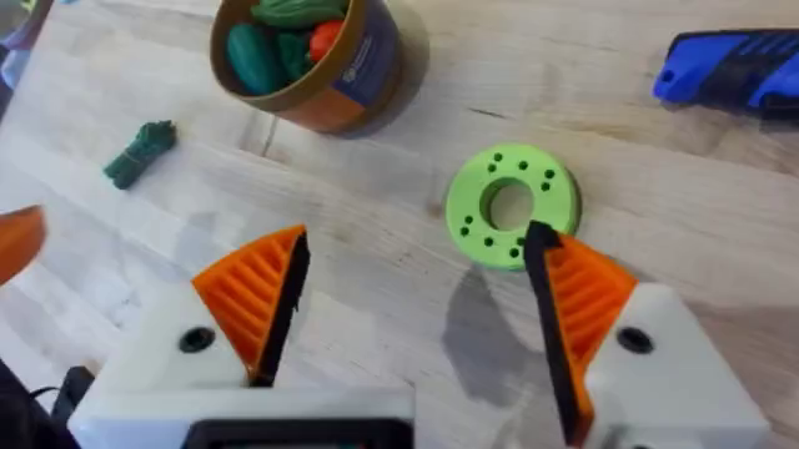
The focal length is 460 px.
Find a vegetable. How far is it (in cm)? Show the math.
Pixel: (141, 154)
Edges: (113, 180), (171, 122)
Span in pixels = √((171 - 113)² + (180 - 122)²) = 82 px
Real span ≈ 9.8 cm
Depth = focal length · real span / span in pixels = 460 · 9.8 / 82 = 55.0 cm
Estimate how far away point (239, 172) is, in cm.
46.3
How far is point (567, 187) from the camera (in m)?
0.294
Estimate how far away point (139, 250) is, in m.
0.511
